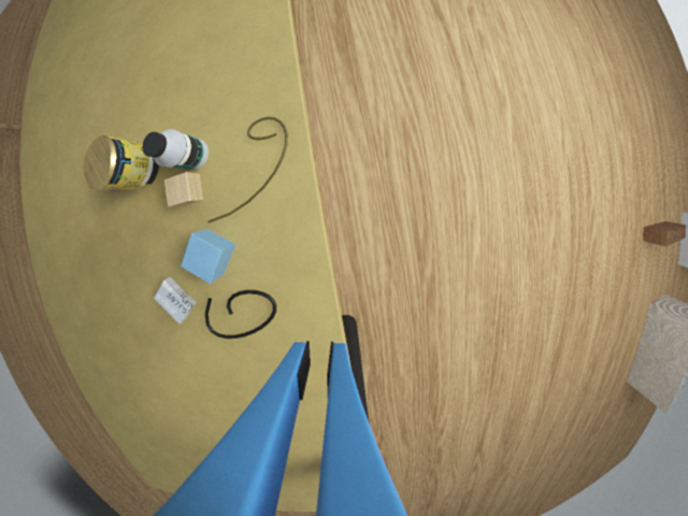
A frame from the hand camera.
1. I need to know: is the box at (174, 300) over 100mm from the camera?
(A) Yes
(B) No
A
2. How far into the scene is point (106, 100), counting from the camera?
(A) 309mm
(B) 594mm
A
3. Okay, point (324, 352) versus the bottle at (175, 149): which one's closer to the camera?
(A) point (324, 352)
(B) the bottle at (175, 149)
B
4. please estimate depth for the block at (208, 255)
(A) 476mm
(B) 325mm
B
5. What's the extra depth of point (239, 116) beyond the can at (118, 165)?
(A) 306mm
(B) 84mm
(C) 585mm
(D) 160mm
B
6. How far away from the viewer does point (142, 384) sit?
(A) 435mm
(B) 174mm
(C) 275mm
A
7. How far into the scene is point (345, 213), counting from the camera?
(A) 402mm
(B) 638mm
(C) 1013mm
C
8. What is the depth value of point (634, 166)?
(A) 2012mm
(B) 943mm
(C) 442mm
B
